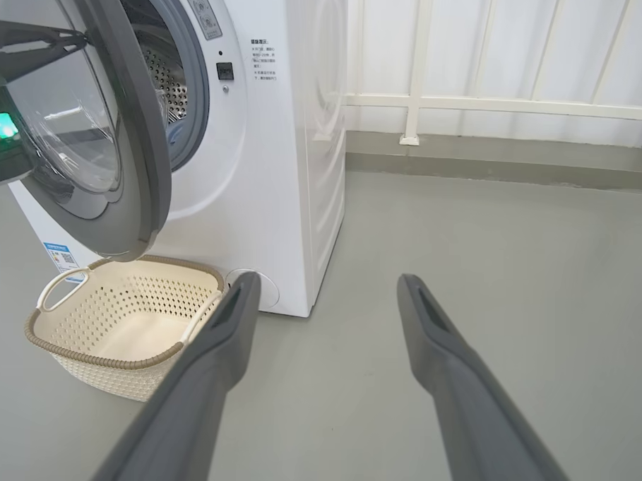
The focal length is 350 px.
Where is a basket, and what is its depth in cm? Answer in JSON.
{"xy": [116, 331], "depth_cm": 64.8}
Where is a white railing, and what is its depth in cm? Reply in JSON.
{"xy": [414, 100], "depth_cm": 109.1}
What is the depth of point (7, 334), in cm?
65.6
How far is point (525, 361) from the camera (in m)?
0.565
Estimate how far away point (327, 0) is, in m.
0.513
